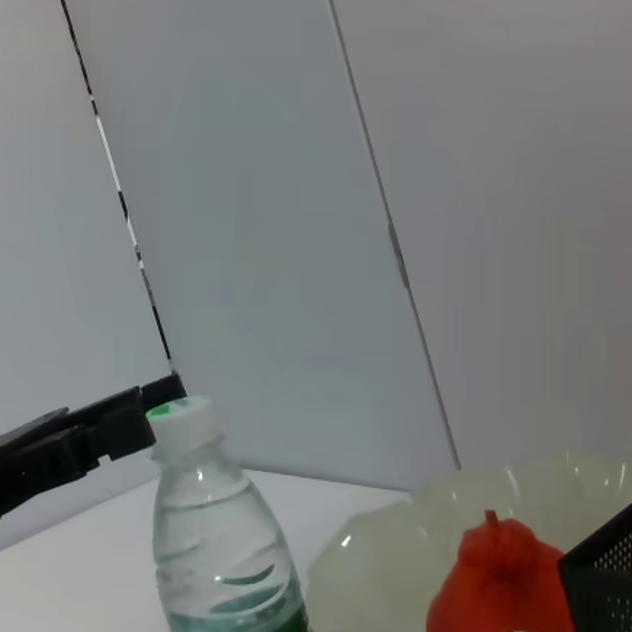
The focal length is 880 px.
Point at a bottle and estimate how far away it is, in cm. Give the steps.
Position in the image: (214, 531)
Endpoints: (153, 532), (270, 509)
Size in pixels = sqrt((270 - 153)^2 + (532 - 509)^2) = 119 px
Real size ≈ 5.4 cm
Distance = focal length * real size / size in pixels = 880 * 5.4 / 119 = 39.9 cm
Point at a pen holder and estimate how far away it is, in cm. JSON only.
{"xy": [628, 561], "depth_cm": 31.3}
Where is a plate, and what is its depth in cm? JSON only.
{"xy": [395, 547], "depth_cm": 51.3}
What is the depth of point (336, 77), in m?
0.656
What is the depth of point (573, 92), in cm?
50.2
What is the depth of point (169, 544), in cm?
39.4
